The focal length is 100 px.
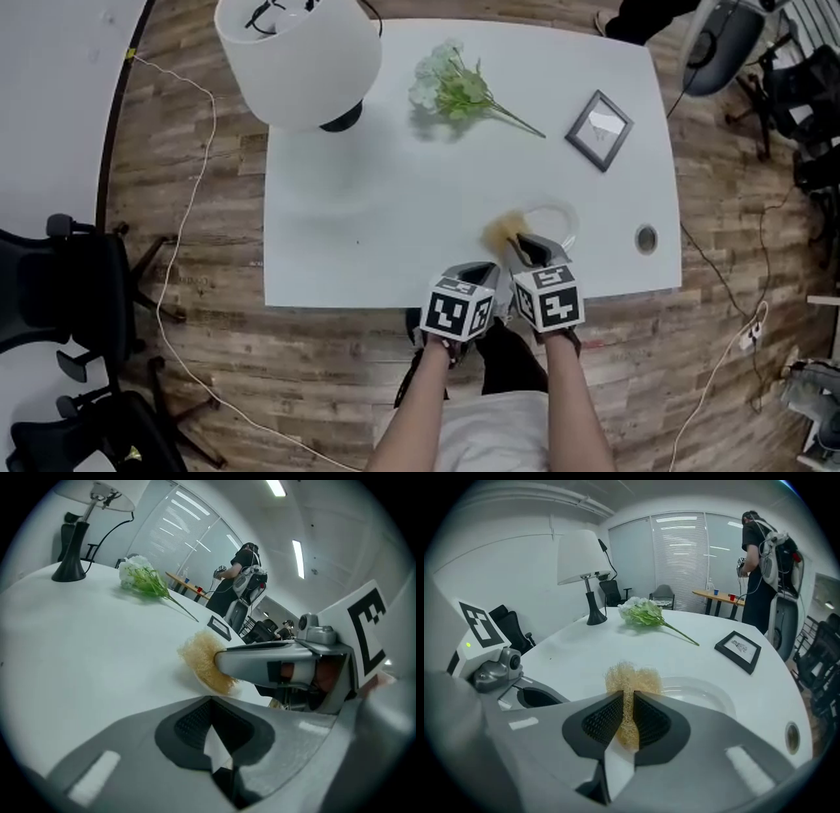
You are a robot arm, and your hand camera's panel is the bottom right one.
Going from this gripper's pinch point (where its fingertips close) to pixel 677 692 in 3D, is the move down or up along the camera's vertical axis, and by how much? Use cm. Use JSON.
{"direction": "down", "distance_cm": 2.5}

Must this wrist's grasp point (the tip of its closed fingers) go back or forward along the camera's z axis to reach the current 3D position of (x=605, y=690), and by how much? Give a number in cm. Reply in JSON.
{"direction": "forward", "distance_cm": 5.1}

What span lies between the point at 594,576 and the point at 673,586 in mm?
1970

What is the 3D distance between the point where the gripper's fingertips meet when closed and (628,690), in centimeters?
0.6

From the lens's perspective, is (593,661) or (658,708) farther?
(593,661)

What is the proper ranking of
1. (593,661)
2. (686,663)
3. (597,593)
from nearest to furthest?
(686,663), (593,661), (597,593)

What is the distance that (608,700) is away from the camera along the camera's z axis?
8.2 cm

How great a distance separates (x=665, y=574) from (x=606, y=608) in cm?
186.4

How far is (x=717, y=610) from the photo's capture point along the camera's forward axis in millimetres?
1303

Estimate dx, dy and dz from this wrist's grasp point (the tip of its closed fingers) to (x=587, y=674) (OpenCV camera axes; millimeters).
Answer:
(-82, 11, 84)

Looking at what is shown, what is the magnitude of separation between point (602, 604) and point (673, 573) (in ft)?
5.81

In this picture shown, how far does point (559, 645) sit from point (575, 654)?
11.1cm

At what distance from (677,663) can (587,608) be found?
229.3 cm

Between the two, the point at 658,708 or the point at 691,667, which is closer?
the point at 658,708

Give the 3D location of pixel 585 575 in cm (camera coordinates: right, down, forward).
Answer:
(-17.0, -25.8, 30.6)

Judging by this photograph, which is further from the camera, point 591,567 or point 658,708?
point 591,567

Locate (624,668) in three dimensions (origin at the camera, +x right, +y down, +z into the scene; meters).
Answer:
(-0.008, 0.031, 0.123)

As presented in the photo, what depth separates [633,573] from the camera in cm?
201.9

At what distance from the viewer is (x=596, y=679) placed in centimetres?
18.0

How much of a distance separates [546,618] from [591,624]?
1.72 metres

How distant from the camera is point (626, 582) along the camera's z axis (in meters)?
2.20

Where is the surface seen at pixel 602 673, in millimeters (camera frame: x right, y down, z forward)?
(-57, 60, 190)

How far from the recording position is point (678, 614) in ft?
1.34

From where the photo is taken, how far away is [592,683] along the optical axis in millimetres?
172

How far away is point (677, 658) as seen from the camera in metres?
0.20

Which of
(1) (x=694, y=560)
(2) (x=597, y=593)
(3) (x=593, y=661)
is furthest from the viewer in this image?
(2) (x=597, y=593)

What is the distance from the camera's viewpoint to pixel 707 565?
4.129ft
